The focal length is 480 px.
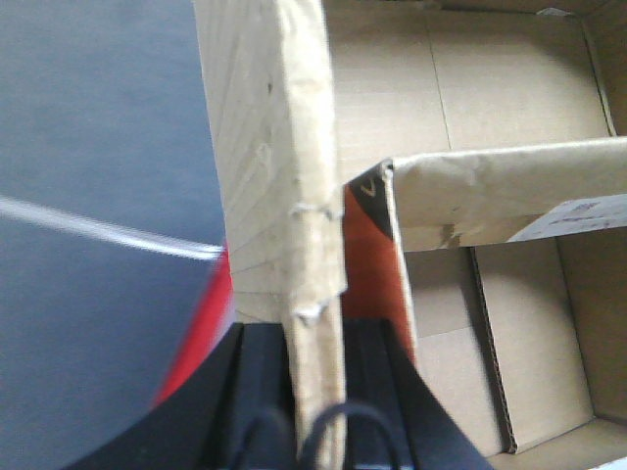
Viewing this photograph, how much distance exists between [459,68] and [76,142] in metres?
0.50

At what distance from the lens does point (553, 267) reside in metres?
0.36

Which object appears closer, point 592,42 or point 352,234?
point 352,234

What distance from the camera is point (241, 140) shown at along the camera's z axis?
0.445 ft

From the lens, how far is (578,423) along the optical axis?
0.34m

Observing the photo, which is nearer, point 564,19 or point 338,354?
point 338,354

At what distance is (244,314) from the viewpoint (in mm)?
164

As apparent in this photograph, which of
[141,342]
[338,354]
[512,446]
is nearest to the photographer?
[338,354]

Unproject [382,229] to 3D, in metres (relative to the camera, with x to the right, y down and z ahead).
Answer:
(0.023, 0.005, 0.136)

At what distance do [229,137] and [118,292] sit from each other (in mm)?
432

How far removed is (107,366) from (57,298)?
92 millimetres

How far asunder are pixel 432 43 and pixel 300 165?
30.1cm

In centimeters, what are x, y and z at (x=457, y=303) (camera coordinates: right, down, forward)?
(10.4, 6.0, 32.6)

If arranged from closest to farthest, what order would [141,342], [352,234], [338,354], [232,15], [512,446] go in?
[338,354] → [232,15] → [352,234] → [512,446] → [141,342]

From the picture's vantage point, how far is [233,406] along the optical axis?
7.9cm

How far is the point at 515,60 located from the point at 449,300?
7.37 inches

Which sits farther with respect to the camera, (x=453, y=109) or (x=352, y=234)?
(x=453, y=109)

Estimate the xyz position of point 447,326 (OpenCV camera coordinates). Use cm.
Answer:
(9.6, 7.5, 32.1)

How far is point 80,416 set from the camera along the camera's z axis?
472 millimetres

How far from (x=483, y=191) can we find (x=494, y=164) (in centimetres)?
1.6

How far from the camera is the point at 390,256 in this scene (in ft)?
0.42

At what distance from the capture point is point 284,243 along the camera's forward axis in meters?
0.09

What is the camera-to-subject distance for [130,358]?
0.51 metres
